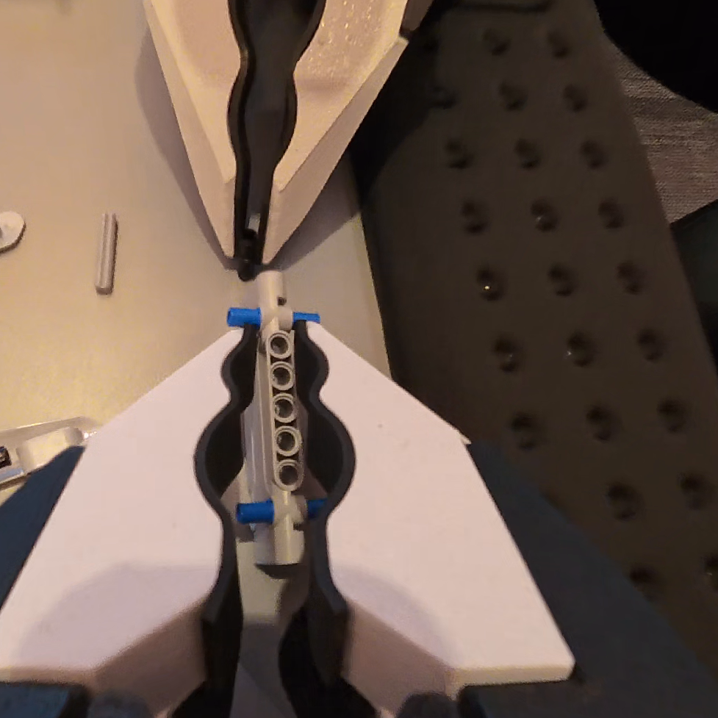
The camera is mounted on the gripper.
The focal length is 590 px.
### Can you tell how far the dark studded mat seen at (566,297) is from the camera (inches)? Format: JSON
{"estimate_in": 7.3}

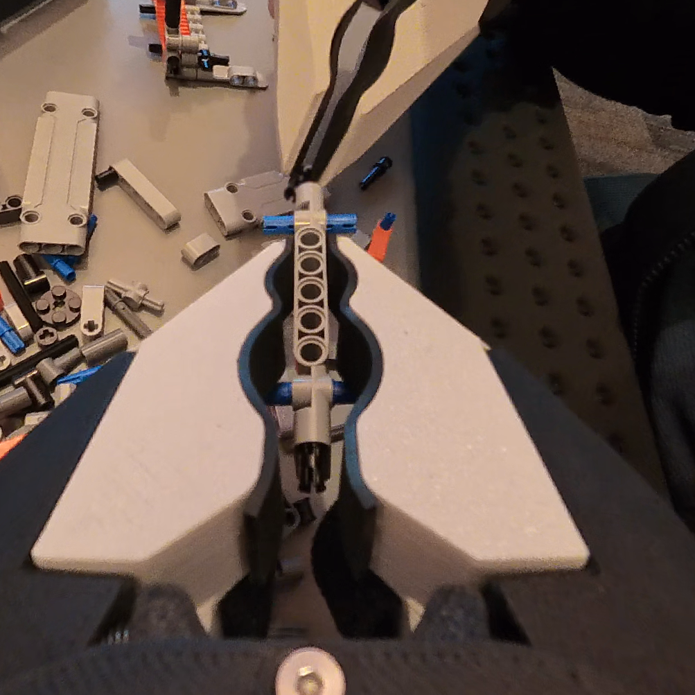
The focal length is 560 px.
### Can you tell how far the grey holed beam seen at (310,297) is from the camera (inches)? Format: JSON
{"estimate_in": 5.1}

